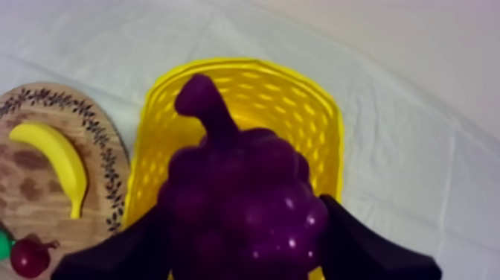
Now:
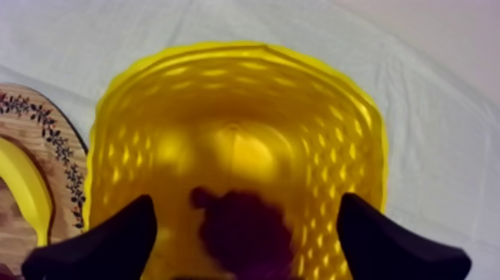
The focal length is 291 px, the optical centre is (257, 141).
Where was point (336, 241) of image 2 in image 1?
hidden
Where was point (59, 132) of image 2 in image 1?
[98, 122]
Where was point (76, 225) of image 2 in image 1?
[107, 196]
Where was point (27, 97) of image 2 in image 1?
[70, 94]
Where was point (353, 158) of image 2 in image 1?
[322, 142]
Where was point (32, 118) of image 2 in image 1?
[74, 111]
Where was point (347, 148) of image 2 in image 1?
[318, 136]
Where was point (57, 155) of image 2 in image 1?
[95, 140]
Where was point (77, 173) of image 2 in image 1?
[111, 155]
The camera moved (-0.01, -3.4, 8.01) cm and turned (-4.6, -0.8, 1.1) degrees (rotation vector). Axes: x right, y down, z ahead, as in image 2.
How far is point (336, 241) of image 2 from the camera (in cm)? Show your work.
In image 1: hidden, so can't triangulate
Depth ≈ 20.4 cm
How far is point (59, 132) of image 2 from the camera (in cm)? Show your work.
In image 1: (98, 122)
Lens distortion: too large to triangulate
Depth ≈ 22.4 cm
